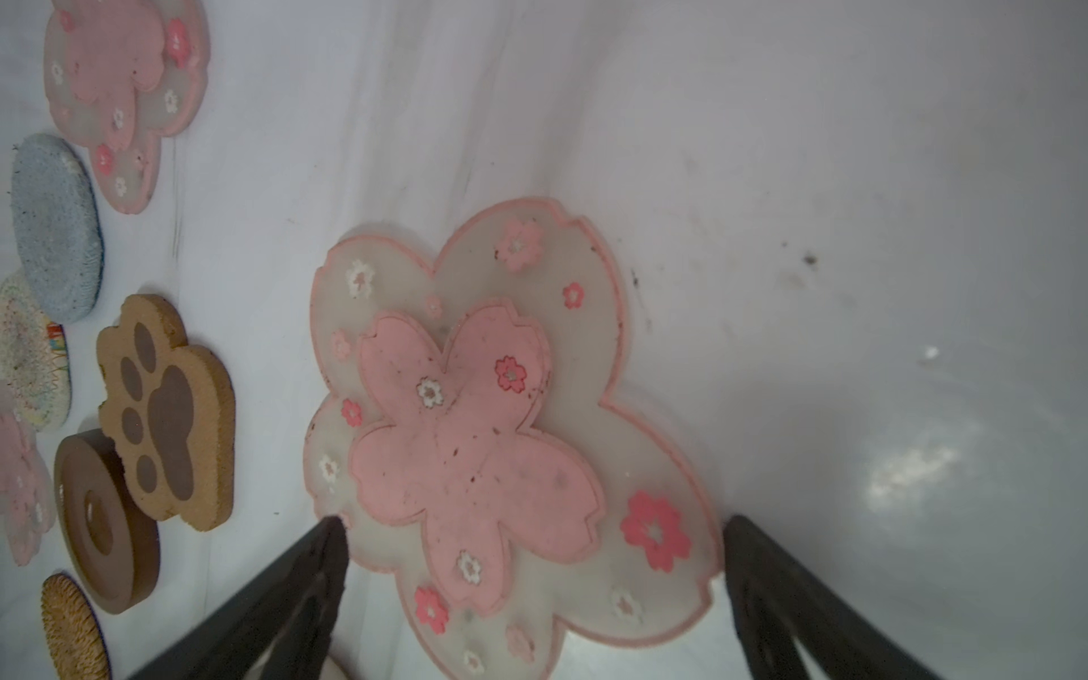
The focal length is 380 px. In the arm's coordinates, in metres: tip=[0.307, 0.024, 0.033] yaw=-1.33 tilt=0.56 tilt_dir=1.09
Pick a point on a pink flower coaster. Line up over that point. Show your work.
Pink flower coaster: pixel (504, 489)
Spot straight below the gripper: (553, 499)
Error right in the picture: about -0.016 m
Error up in the picture: about -0.001 m
Picture right, in the arm's axes = (cos(yaw), sin(yaw)) = (cos(-1.33), sin(-1.33)) = (0.238, -0.971)
Picture up, in the arm's axes = (-sin(yaw), cos(yaw)) = (0.971, 0.238)
Move = error right * picture right + error up * picture up = -0.016 * (0.238, -0.971) + (-0.001) * (0.971, 0.238) = (-0.005, 0.015) m
New position = tip + move = (0.307, 0.024) + (-0.005, 0.015) = (0.302, 0.039) m
Distance to move = sqrt((-0.005)^2 + 0.015^2) = 0.016 m
Lined up before the move (within 0.02 m)? 0.016 < 0.02, so yes
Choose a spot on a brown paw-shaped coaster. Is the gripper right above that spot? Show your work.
Brown paw-shaped coaster: pixel (168, 407)
Spot straight below the gripper: (553, 499)
Error right in the picture: about -0.207 m
Error up in the picture: about -0.002 m
Picture right, in the arm's axes = (cos(yaw), sin(yaw)) = (cos(-1.33), sin(-1.33)) = (0.238, -0.971)
Picture up, in the arm's axes = (-sin(yaw), cos(yaw)) = (0.971, 0.238)
Move = error right * picture right + error up * picture up = -0.207 * (0.238, -0.971) + (-0.002) * (0.971, 0.238) = (-0.051, 0.201) m
New position = tip + move = (0.307, 0.024) + (-0.051, 0.201) = (0.256, 0.225) m
Distance to move = sqrt((-0.051)^2 + 0.201^2) = 0.207 m
Lined up (within 0.02 m)? 0.207 >= 0.02, so no
